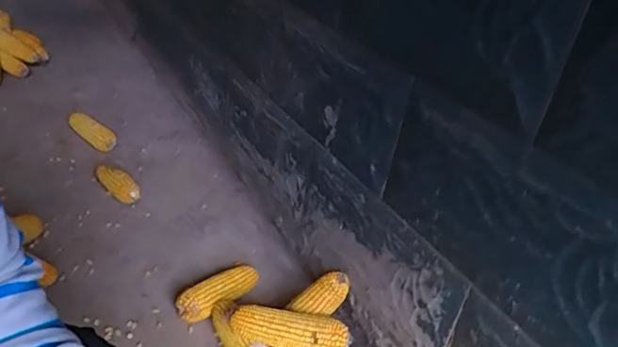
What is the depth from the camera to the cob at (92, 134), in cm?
139.6
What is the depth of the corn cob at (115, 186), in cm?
121.7
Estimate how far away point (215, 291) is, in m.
0.92
